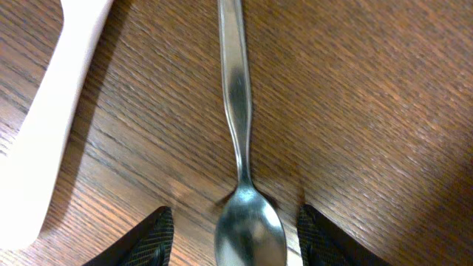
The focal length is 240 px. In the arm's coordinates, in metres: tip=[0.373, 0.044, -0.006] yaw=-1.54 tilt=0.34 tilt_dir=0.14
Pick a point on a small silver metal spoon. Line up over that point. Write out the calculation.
Small silver metal spoon: pixel (250, 237)
Spot straight below the gripper: (235, 218)
Error right in the picture ~ 0.006 m
Error up in the picture ~ -0.007 m
Picture right, in the arm's axes = (cos(yaw), sin(yaw)) = (cos(-1.54), sin(-1.54)) = (0.031, -1.000)
Picture up, in the arm's axes = (-sin(yaw), cos(yaw)) = (1.000, 0.031)
Move = error right * picture right + error up * picture up = 0.006 * (0.031, -1.000) + (-0.007) * (1.000, 0.031) = (-0.007, -0.006) m
New position = tip + move = (0.373, 0.044) + (-0.007, -0.006) = (0.366, 0.038) m
Length of the move = sqrt((-0.007)**2 + (-0.006)**2) = 0.009 m
Lined up to begin with (within 0.02 m)? 0.009 < 0.02, so yes
